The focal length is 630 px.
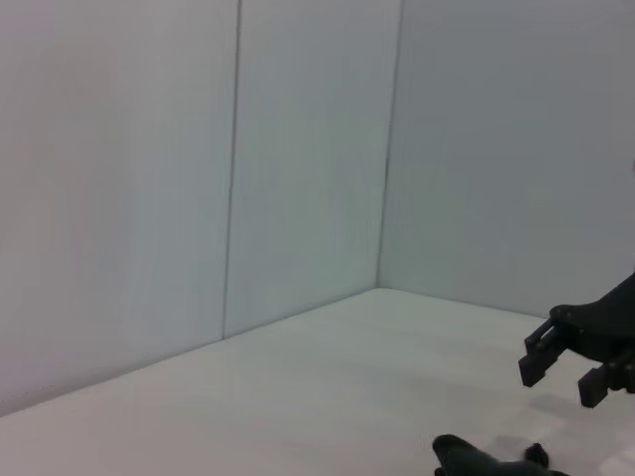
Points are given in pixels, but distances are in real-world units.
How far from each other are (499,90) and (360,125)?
203 millimetres

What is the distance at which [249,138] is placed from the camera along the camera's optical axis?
2.344 feet

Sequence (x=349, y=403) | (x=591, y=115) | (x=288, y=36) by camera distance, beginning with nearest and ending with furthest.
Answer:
1. (x=349, y=403)
2. (x=288, y=36)
3. (x=591, y=115)

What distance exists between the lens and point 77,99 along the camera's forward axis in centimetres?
52.3

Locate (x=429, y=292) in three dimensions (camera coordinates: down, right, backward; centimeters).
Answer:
(8.8, 17.8, -100.9)

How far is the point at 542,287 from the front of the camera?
36.00 inches

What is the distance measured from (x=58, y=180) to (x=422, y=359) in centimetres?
42.4

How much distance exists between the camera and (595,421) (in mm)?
580

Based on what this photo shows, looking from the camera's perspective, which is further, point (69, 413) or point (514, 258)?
point (514, 258)

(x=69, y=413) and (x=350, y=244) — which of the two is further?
(x=350, y=244)

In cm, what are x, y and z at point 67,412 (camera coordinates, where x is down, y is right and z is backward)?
(14.3, -20.4, -51.8)

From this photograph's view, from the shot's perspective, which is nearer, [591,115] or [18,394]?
[18,394]

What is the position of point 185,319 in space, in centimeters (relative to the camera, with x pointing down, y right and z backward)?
(8.7, -14.1, -67.0)

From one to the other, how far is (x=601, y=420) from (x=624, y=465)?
0.277 ft

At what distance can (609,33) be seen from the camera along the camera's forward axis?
83.1 centimetres

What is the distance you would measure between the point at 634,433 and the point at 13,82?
592mm

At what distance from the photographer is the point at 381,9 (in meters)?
0.93

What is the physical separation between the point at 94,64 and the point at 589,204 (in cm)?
65.9

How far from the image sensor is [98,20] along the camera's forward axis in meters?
0.53

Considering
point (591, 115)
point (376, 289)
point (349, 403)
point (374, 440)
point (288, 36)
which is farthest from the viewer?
point (376, 289)

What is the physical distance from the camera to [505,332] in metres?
0.84

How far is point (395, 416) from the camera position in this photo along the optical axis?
1.827ft

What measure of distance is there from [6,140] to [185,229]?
20.8cm
